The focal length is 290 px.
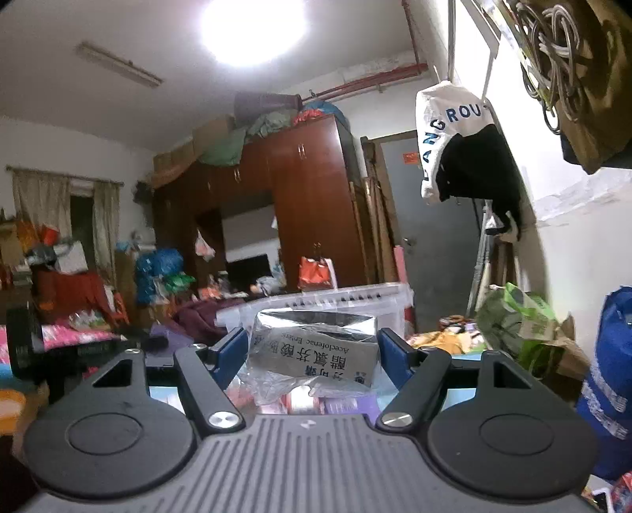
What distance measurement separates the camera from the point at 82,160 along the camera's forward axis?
299.9 centimetres

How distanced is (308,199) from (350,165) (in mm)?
529

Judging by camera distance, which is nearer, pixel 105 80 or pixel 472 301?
pixel 472 301

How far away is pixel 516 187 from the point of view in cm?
107.0

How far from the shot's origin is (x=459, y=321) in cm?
162.0

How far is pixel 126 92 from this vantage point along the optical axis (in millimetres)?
2598

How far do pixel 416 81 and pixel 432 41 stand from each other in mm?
1060

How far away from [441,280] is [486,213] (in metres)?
1.354

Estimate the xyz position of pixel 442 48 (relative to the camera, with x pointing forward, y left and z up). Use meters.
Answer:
(1.587, -0.961, 1.583)

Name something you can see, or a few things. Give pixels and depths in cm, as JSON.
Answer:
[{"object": "silver medicine box", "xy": [316, 347], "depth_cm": 12.1}]

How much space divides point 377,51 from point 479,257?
253.4 centimetres

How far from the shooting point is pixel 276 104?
2994 millimetres

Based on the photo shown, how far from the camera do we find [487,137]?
45.26 inches

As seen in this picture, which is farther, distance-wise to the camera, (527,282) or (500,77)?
(527,282)

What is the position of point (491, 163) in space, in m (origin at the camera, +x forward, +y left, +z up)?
(1.128, -0.826, 0.460)

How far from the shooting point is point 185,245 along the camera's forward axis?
3456 millimetres

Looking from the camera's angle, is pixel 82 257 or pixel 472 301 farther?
pixel 82 257

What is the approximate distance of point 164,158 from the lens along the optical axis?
3584 mm
